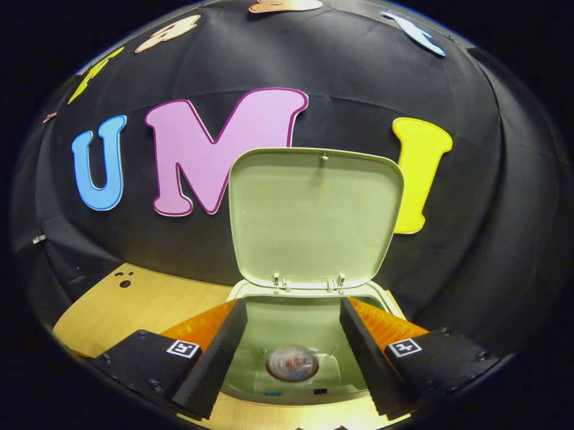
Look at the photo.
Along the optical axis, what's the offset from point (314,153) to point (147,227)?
about 25.2 centimeters
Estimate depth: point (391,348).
about 5.7 centimeters
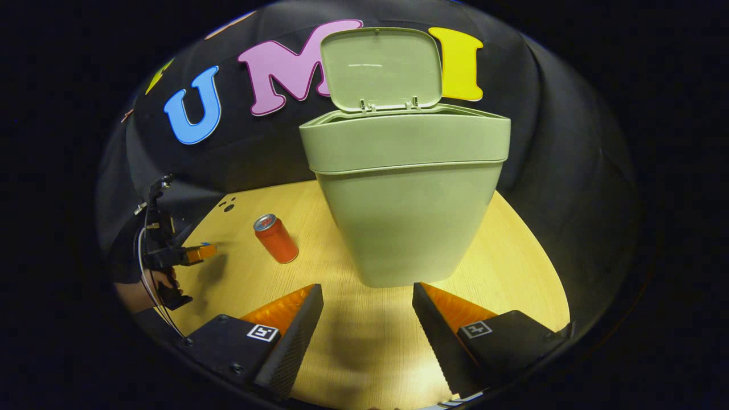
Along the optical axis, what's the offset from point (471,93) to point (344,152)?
about -20.9 centimeters
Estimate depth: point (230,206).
about 63.4 centimeters
